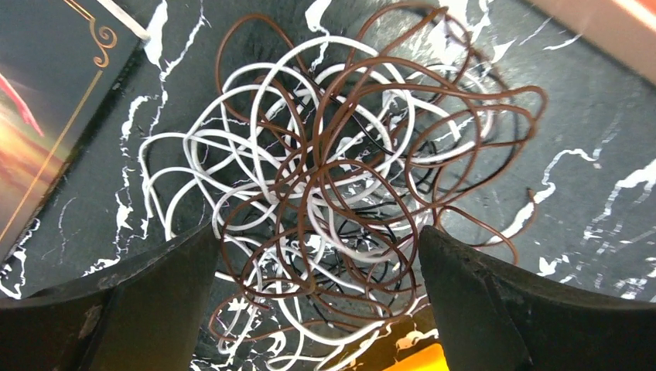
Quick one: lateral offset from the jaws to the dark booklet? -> Left 104 mm
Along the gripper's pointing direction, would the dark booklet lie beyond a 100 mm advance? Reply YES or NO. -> NO
